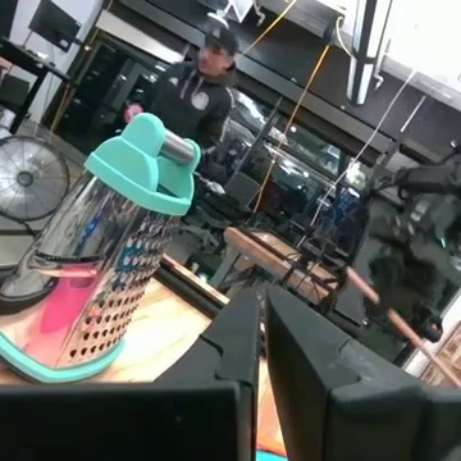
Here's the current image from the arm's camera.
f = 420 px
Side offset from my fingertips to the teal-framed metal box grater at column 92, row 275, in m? Left 0.129 m.
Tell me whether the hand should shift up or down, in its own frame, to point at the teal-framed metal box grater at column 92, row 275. Down.
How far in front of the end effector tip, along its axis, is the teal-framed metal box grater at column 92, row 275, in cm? 23.0 cm.
